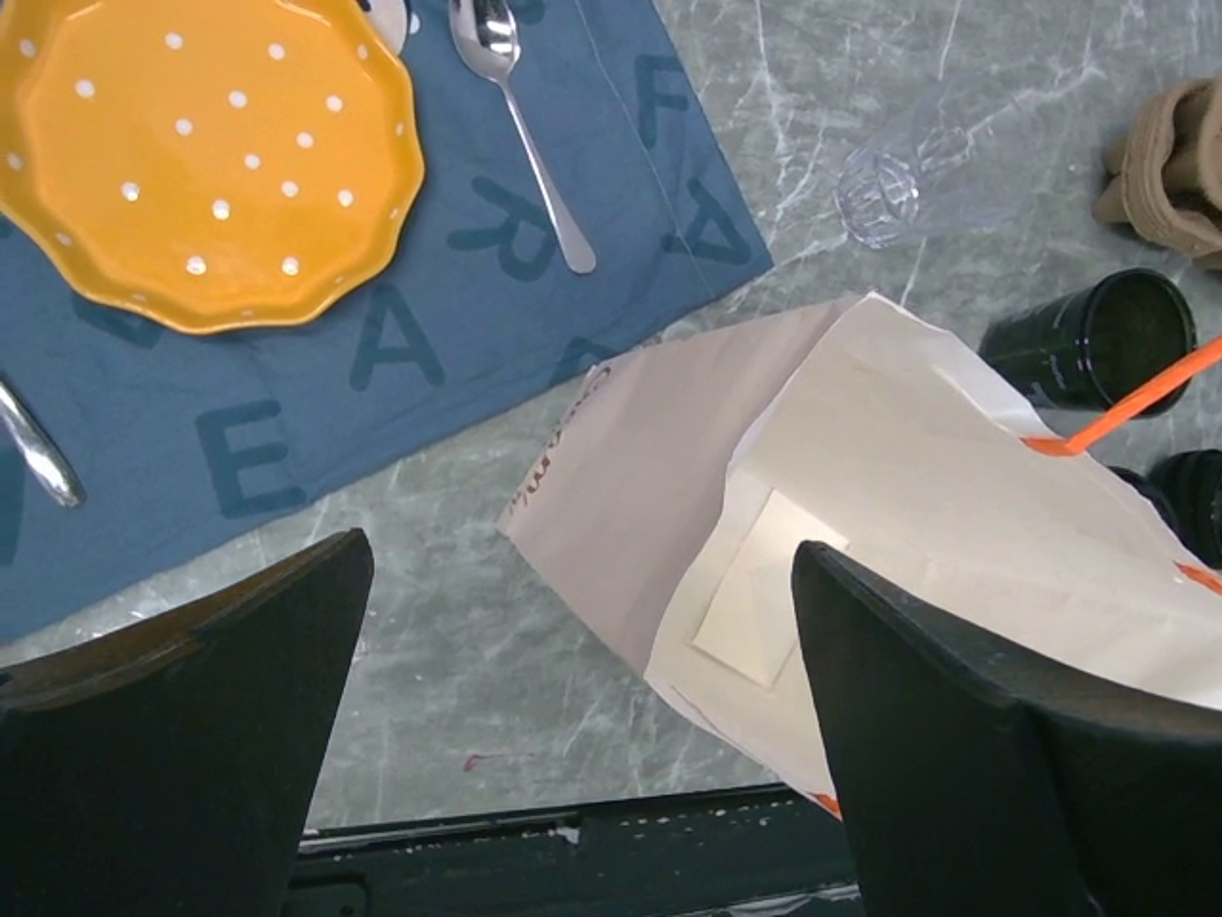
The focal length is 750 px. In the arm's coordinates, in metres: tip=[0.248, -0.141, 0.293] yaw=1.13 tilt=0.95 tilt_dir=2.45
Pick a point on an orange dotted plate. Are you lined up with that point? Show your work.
Orange dotted plate: pixel (214, 167)
Where the gripper would land if lowered vertically: (433, 503)
Gap right in the image ~ -0.114 m
Gap up in the image ~ 0.169 m
Image right, in the arm's axes = (cos(yaw), sin(yaw)) = (cos(1.13), sin(1.13)) = (0.427, 0.904)
Image up, in the arm's axes = (-sin(yaw), cos(yaw)) = (-0.904, 0.427)
Move = gap right * image right + gap up * image up = -0.114 * (0.427, 0.904) + 0.169 * (-0.904, 0.427) = (-0.201, -0.031) m
Target = tip + move = (0.248, -0.141) + (-0.201, -0.031) = (0.047, -0.172) m
Distance to move = sqrt((-0.201)**2 + (-0.031)**2) = 0.203 m
Lined up (within 0.02 m)? 0.203 >= 0.02, so no
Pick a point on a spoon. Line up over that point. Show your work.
Spoon: pixel (482, 27)
Where the gripper would land if lowered vertically: (433, 503)
Gap right in the image ~ 0.017 m
Gap up in the image ~ 0.258 m
Image right, in the arm's axes = (cos(yaw), sin(yaw)) = (cos(1.13), sin(1.13)) = (0.427, 0.904)
Image up, in the arm's axes = (-sin(yaw), cos(yaw)) = (-0.904, 0.427)
Move = gap right * image right + gap up * image up = 0.017 * (0.427, 0.904) + 0.258 * (-0.904, 0.427) = (-0.226, 0.126) m
Target = tip + move = (0.248, -0.141) + (-0.226, 0.126) = (0.022, -0.015) m
Distance to move = sqrt((-0.226)**2 + 0.126**2) = 0.259 m
Already lined up (within 0.02 m)? 0.259 >= 0.02, so no
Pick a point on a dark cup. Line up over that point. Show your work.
Dark cup: pixel (1089, 348)
Where the gripper would land if lowered vertically: (433, 503)
Gap right in the image ~ 0.356 m
Gap up in the image ~ 0.094 m
Image right, in the arm's axes = (cos(yaw), sin(yaw)) = (cos(1.13), sin(1.13)) = (0.427, 0.904)
Image up, in the arm's axes = (-sin(yaw), cos(yaw)) = (-0.904, 0.427)
Move = gap right * image right + gap up * image up = 0.356 * (0.427, 0.904) + 0.094 * (-0.904, 0.427) = (0.067, 0.362) m
Target = tip + move = (0.248, -0.141) + (0.067, 0.362) = (0.315, 0.221) m
Distance to move = sqrt(0.067**2 + 0.362**2) = 0.368 m
Already lined up (within 0.02 m)? 0.368 >= 0.02, so no
